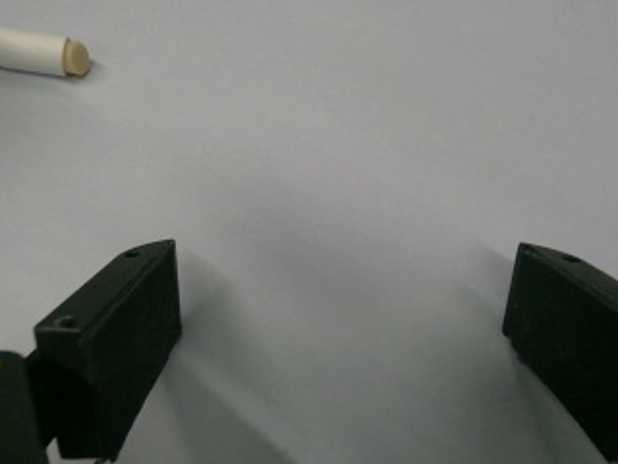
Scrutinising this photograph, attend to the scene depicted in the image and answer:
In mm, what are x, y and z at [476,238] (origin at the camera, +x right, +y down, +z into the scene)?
(40, 2, 100)

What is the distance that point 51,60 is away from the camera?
0.437ft

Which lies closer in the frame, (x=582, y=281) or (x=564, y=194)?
(x=582, y=281)

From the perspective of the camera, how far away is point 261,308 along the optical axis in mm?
90

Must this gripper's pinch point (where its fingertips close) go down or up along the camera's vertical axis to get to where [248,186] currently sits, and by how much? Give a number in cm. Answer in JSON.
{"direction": "up", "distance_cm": 1.8}

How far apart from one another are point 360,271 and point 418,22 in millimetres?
110

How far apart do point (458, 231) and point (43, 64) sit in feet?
0.45

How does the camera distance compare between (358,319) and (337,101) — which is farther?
(337,101)

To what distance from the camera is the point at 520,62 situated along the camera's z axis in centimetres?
14.8

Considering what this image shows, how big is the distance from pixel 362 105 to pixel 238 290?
7.0cm

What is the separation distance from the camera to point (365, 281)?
0.09 meters

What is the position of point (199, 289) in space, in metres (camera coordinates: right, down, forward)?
(-0.024, 0.013, 0.092)

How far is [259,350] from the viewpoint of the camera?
0.09 m

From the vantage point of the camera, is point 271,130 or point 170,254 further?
point 271,130

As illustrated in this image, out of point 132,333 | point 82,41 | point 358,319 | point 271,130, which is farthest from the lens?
point 82,41

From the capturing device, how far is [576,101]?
14.0 centimetres

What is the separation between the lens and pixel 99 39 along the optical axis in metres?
0.15

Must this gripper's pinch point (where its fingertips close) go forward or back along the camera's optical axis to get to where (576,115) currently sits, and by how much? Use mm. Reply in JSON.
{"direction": "forward", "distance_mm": 18}

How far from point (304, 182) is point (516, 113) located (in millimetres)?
79

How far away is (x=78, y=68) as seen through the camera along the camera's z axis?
137 millimetres

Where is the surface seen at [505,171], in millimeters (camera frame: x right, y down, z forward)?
(52, -16, 112)

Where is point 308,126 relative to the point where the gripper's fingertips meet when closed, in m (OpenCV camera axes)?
(-0.007, -0.037, 0.009)

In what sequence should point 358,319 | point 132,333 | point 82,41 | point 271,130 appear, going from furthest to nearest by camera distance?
point 82,41 > point 271,130 > point 358,319 > point 132,333

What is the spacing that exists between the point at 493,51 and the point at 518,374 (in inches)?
4.51

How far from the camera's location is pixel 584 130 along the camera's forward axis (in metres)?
0.12

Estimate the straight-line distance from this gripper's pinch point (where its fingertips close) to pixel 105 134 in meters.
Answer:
0.07

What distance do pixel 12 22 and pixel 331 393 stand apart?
0.576 feet
